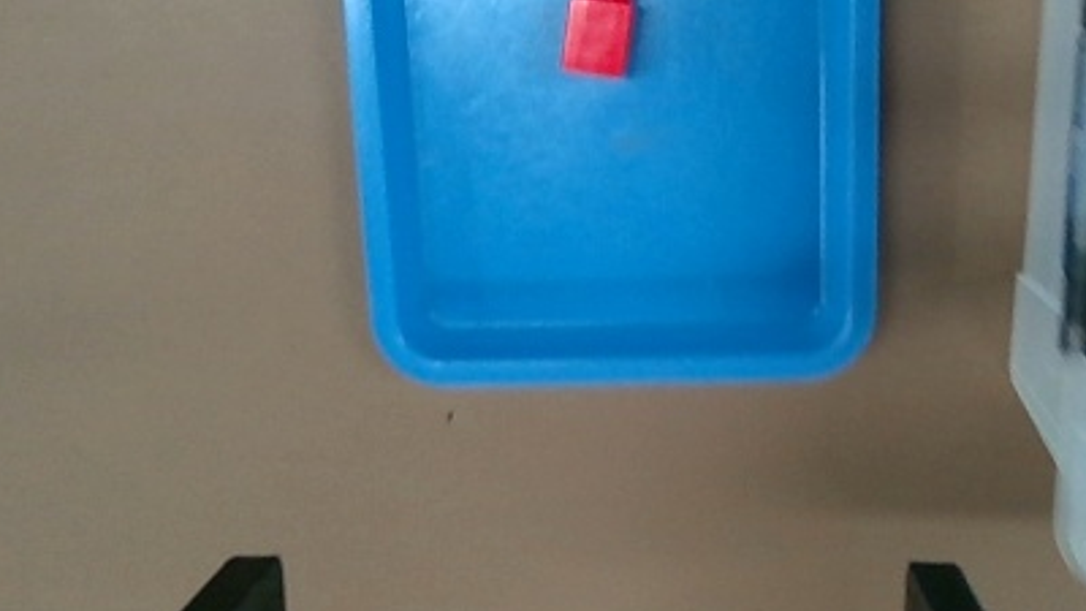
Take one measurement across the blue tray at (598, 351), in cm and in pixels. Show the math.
Real span ≈ 26.6 cm
Edges: (349, 48), (881, 41)
Span in the image = √((881 − 349)² + (48 − 41)²) = 532 px
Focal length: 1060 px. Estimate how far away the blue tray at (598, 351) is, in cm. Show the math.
Depth = focal length × real span ÷ span in the image = 1060 × 26.6 ÷ 532 = 53.0 cm
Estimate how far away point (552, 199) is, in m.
0.568
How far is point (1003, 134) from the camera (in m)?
0.555
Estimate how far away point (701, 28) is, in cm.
54.7
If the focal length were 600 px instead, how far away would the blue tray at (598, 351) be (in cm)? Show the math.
Depth = focal length × real span ÷ span in the image = 600 × 26.6 ÷ 532 = 30.0 cm
